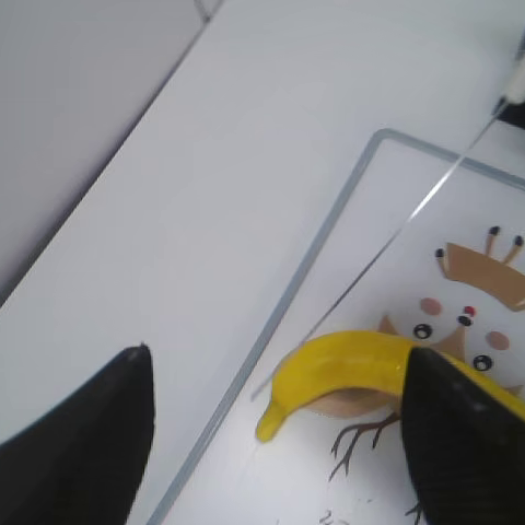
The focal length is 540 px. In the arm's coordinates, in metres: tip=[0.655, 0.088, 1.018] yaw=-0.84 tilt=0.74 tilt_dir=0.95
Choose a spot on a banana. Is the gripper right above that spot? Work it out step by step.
Banana: pixel (340, 360)
Spot straight below the gripper: (342, 428)
Error right in the picture ≈ 0.002 m
Error up in the picture ≈ 0.036 m
Picture right, in the arm's axes = (cos(yaw), sin(yaw)) = (cos(-0.84), sin(-0.84)) = (0.667, -0.745)
Picture up, in the arm's axes = (-sin(yaw), cos(yaw)) = (0.745, 0.667)
Move = error right * picture right + error up * picture up = 0.002 * (0.667, -0.745) + 0.036 * (0.745, 0.667) = (0.028, 0.023) m
Goal = tip + move = (0.655, 0.088) + (0.028, 0.023) = (0.683, 0.111) m
Distance to move = sqrt(0.028^2 + 0.023^2) = 0.036 m
Lined up (within 0.02 m)? 0.036 >= 0.02, so no
